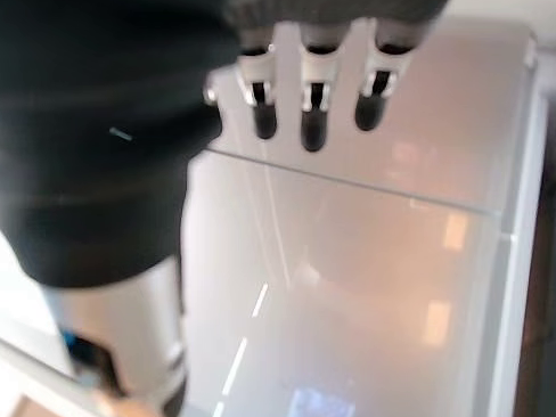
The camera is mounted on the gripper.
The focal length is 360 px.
In terms of depth, which comes first from the camera: the surface at (335, 1) or the surface at (9, 89)? surface at (9, 89)
Work out how far the surface at (49, 266) is from the camera's viewpoint. Measure in inches. 2.6
What distance separates the surface at (271, 32) from the camera? Measure in inches. 5.0
